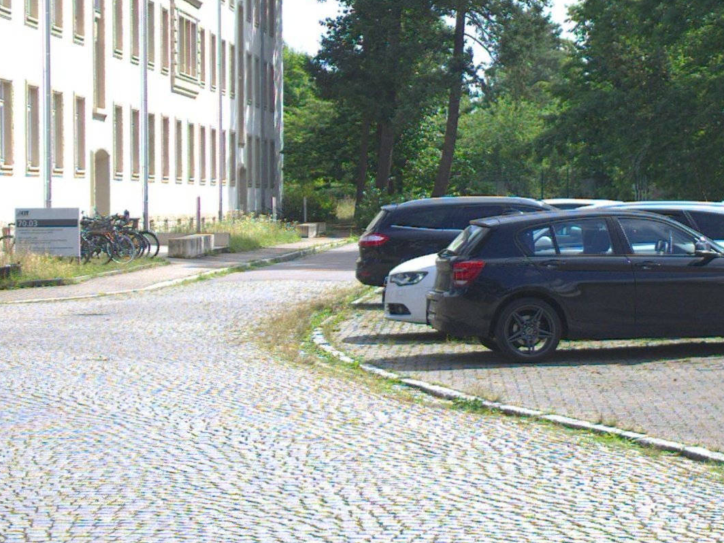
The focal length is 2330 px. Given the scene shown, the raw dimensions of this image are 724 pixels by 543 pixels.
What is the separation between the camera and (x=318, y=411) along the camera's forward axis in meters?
16.9

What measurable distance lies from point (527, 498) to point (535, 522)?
0.94 metres

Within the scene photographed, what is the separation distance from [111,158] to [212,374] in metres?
42.9

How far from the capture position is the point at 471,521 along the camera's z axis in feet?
36.5

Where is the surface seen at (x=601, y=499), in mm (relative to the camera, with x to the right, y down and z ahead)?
(1227, 1159, 11918)

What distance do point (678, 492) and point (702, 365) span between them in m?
9.53

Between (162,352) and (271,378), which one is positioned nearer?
(271,378)

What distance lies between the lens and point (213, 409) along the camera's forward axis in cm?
1692

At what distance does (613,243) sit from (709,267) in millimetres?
1052

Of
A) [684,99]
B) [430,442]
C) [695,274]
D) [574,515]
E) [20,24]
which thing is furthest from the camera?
[684,99]

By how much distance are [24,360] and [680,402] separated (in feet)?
22.6

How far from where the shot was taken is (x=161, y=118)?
71122 millimetres

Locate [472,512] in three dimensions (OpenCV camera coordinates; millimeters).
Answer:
(539, 1168, 11369)

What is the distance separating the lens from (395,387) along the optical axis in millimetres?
19881

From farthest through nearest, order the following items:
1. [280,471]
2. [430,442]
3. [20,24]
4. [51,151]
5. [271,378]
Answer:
[51,151] > [20,24] > [271,378] > [430,442] > [280,471]

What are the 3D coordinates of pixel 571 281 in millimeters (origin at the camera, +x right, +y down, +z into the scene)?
(2017, 94, 22368)

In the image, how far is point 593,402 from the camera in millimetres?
18711

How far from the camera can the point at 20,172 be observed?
52018 mm

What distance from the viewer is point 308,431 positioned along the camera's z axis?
15.4m

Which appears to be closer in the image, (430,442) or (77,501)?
(77,501)

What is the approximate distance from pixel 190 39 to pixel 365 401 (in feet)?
197

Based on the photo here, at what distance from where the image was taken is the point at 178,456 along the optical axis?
14064mm
